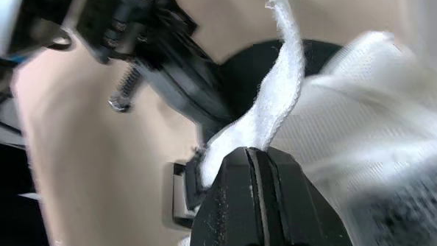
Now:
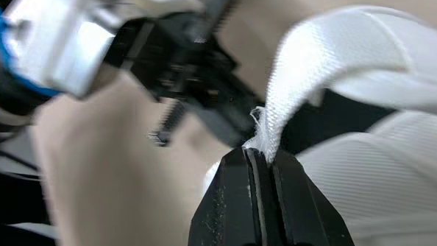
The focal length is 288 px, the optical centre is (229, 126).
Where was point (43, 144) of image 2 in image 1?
[26, 116]
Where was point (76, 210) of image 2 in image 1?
[57, 179]
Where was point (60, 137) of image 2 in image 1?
[40, 108]
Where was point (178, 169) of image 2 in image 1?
[148, 135]
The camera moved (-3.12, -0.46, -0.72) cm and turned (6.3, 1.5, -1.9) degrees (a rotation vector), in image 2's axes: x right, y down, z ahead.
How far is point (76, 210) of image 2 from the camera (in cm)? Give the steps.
Same point in image 1: (57, 179)
Lens distortion: small
Corrected for the turn = (57, 179) rotated by (-6.3, -1.5, 1.9) degrees = (40, 208)
Disparity in x = 40 - 76 = -36 px
Pixels from centre = 40 - 229 = -189 px
Depth = (focal length * move right - pixels from centre * move ahead) / disparity = (288 * (-3.12) - (-189) * (-0.72)) / (-36) = (-898.56 - 136.08) / (-36) = -1034.64 / (-36) = 28.7 cm
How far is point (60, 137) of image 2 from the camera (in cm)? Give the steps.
Same point in image 1: (40, 108)
Lens distortion: small
Corrected for the turn = (40, 108) rotated by (-6.3, -1.5, 1.9) degrees = (30, 133)
Disparity in x = 30 - 60 = -30 px
Pixels from centre = 30 - 229 = -199 px
Depth = (focal length * move right - pixels from centre * move ahead) / disparity = (288 * (-3.12) - (-199) * (-0.72)) / (-30) = (-898.56 - 143.28) / (-30) = -1041.84 / (-30) = 34.7 cm
